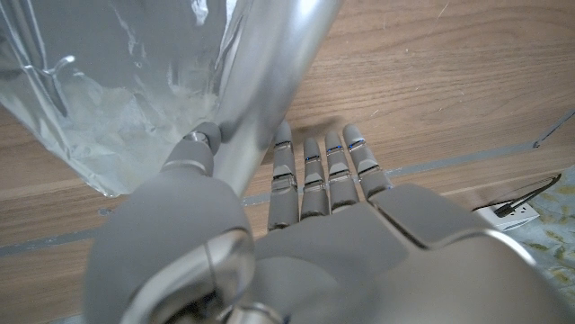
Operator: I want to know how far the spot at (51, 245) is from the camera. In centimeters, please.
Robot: 23.1 centimetres
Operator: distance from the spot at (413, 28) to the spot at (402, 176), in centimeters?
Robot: 20.4 centimetres
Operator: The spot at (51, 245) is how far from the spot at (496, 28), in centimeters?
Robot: 48.5 centimetres
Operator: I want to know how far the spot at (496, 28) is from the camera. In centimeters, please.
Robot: 16.5 centimetres
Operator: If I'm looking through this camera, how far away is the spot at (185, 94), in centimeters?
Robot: 13.4 centimetres
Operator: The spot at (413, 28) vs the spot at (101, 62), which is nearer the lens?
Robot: the spot at (101, 62)
